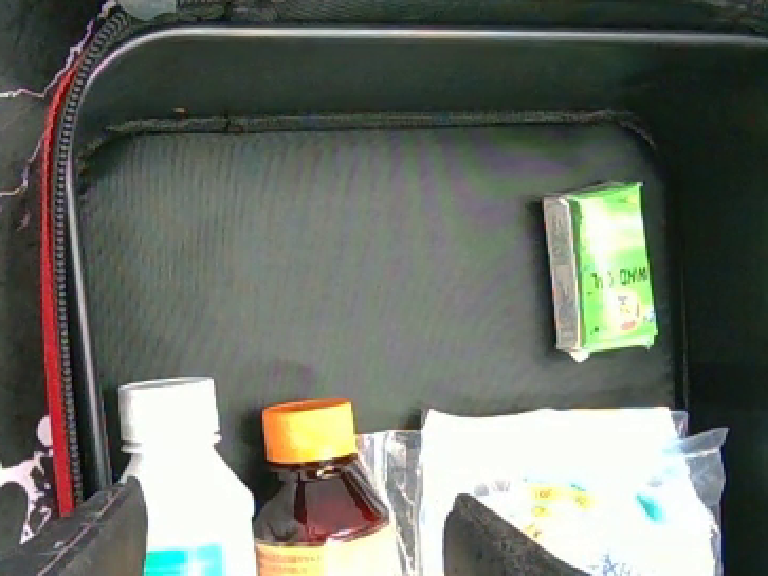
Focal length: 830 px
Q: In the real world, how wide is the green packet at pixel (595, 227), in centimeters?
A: Approximately 3.5 centimeters.
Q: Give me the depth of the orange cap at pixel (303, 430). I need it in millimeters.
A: Approximately 253 millimeters.
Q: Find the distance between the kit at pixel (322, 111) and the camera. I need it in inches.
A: Approximately 10.9 inches.
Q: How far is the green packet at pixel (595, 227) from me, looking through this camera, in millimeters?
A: Approximately 293 millimeters.
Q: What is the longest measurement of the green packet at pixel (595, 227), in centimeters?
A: Approximately 5.7 centimeters.
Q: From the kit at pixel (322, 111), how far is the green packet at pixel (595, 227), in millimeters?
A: Approximately 105 millimeters.
